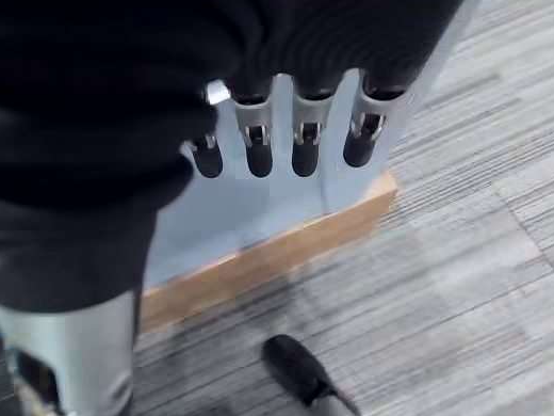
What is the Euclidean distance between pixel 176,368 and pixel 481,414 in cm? 49.6
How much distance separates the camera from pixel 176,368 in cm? 57.0
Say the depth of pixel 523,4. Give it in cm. 80.7
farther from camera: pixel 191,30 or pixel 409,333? pixel 409,333
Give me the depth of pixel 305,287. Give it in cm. 60.5
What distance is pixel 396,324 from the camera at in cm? 57.6
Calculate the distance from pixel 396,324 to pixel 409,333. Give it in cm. 2.3
